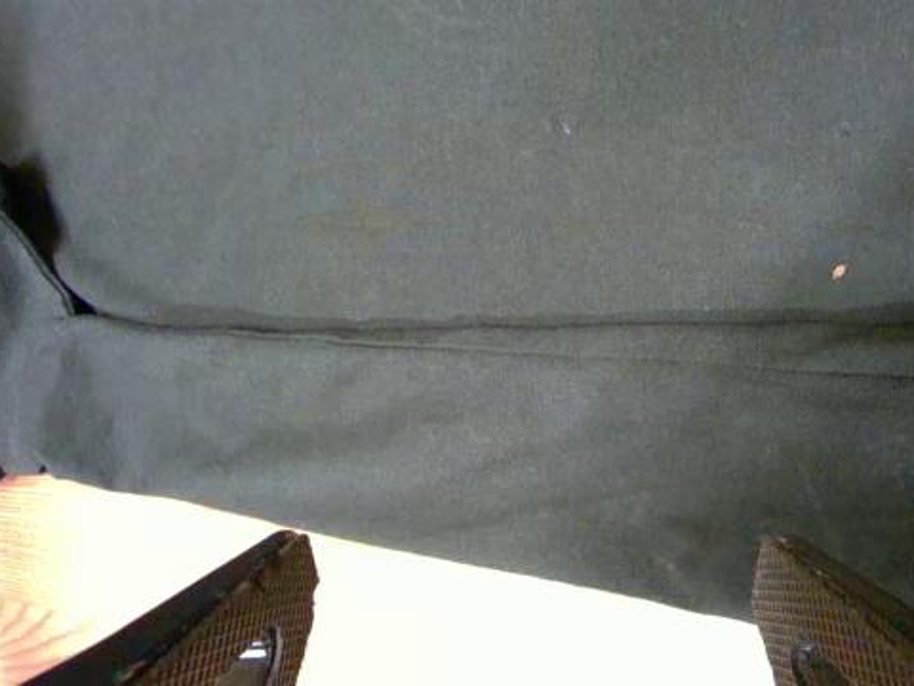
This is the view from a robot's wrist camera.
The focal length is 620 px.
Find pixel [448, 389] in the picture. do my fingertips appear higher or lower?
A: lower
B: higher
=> A
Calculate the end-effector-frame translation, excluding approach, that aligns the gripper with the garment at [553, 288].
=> Right 0.6 cm, up 0.4 cm
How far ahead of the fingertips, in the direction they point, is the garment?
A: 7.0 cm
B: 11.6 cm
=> B
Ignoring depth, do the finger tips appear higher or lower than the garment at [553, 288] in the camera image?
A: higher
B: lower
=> B
